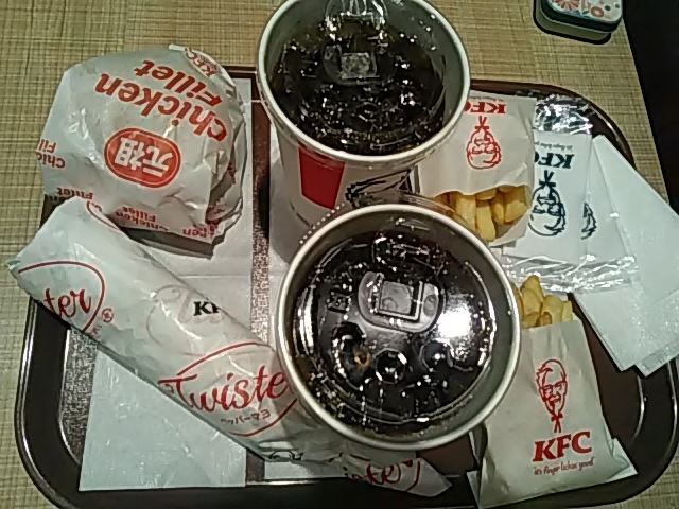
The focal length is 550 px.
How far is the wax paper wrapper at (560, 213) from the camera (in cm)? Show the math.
Edges: (563, 133), (563, 293)
Physical span ≈ 10.8 cm
Span in pixels = 293 - 133 = 160 px
Distance = focal length × physical span / span in pixels = 550 × 10.8 / 160 = 37.1 cm
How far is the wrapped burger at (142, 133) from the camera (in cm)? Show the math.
Edges: (36, 148), (246, 148)
Physical span ≈ 12.1 cm
Span in pixels = 246 - 36 = 210 px
Distance = focal length × physical span / span in pixels = 550 × 12.1 / 210 = 31.7 cm
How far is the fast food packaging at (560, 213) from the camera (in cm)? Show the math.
Edges: (563, 133), (563, 293)
Physical span ≈ 10.8 cm
Span in pixels = 293 - 133 = 160 px
Distance = focal length × physical span / span in pixels = 550 × 10.8 / 160 = 37.1 cm
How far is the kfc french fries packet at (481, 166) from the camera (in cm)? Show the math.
Edges: (492, 93), (492, 245)
Physical span ≈ 9.9 cm
Span in pixels = 245 - 93 = 152 px
Distance = focal length × physical span / span in pixels = 550 × 9.9 / 152 = 35.8 cm
